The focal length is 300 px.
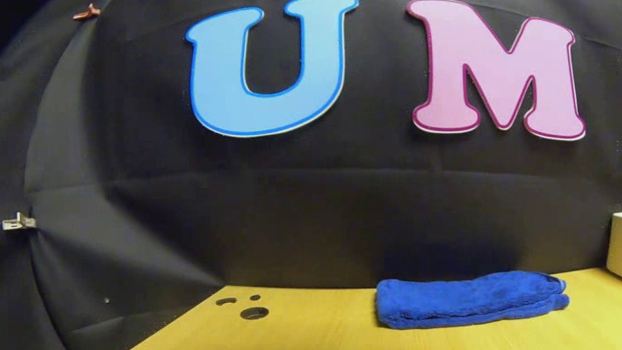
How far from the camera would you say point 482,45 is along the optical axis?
1.258 ft

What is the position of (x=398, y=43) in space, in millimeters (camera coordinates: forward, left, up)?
(422, -130, 257)

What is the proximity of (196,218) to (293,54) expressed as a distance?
0.386 m

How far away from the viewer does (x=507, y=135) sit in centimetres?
39.3

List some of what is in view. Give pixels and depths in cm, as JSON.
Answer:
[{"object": "folded blue towel", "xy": [472, 299], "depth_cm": 36.4}]

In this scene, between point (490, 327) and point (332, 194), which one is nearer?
point (490, 327)

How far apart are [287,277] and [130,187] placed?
1.345ft

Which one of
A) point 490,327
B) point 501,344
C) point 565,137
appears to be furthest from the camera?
point 565,137

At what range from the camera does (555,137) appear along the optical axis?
364 mm

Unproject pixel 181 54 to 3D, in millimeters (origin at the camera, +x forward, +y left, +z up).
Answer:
(479, 265, 276)

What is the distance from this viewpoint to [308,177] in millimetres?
480

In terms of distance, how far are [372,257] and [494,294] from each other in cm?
23.5

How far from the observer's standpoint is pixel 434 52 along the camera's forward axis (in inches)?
16.05

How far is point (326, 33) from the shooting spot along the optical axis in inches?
17.23

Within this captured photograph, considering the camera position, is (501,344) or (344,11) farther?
(344,11)

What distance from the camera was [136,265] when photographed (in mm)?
550

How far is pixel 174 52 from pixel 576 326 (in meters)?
0.872

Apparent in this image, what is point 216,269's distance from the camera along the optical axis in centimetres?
58.1
